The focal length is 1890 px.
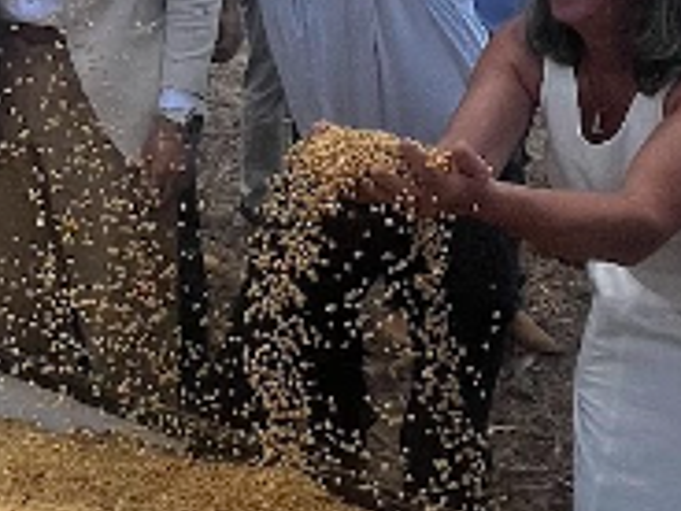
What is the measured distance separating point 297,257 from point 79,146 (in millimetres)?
844

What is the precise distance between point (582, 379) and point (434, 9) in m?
0.74

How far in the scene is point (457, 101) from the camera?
363 cm

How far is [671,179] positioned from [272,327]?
34.1 inches

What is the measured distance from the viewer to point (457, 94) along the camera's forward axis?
11.9 feet

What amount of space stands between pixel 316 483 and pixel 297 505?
0.09 metres

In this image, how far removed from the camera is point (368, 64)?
11.7ft

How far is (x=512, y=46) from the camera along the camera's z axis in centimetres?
323

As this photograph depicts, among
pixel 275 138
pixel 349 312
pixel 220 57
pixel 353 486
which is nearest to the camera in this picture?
pixel 353 486

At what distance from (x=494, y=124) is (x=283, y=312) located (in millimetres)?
515

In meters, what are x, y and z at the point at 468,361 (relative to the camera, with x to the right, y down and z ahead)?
(0.23, 0.19, 3.64)

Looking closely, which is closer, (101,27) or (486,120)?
(486,120)

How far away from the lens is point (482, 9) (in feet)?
14.6

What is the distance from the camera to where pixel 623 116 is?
3.07 meters

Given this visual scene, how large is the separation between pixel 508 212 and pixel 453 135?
32cm

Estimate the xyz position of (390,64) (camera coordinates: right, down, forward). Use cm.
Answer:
(9, -35, 355)

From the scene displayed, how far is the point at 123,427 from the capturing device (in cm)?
314

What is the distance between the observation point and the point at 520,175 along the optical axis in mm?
4423

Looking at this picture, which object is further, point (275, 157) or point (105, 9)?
point (275, 157)

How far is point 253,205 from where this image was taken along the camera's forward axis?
180 inches

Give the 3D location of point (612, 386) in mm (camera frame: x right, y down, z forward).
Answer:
(435, 210, 3214)

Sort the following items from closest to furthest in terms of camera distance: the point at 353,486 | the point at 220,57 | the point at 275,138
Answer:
the point at 353,486
the point at 275,138
the point at 220,57

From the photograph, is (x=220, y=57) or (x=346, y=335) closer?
(x=346, y=335)
